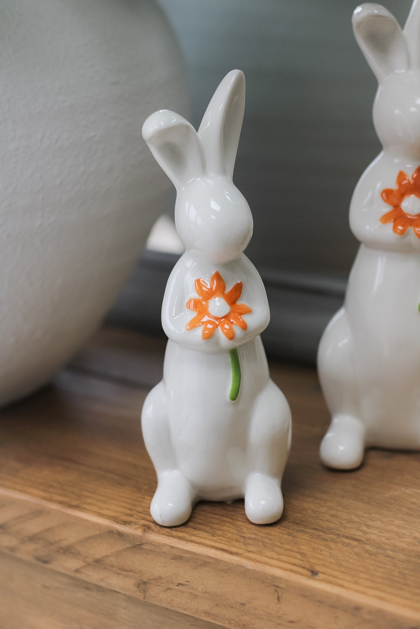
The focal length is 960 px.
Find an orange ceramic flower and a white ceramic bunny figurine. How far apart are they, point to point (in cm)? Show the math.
Orange ceramic flower: pixel (217, 307), depth ≈ 34.3 cm
White ceramic bunny figurine: pixel (214, 331), depth ≈ 34.3 cm
Gap in the image plane ≈ 0.9 cm
Depth gap = 34.3 - 34.3 = 0.0 cm
Distance = √(gap in the image plane² + depth gap²) = √(0.9² + 0.0²) = 0.9 cm
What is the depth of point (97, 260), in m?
0.42
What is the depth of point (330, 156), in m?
0.49
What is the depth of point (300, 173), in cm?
50.7
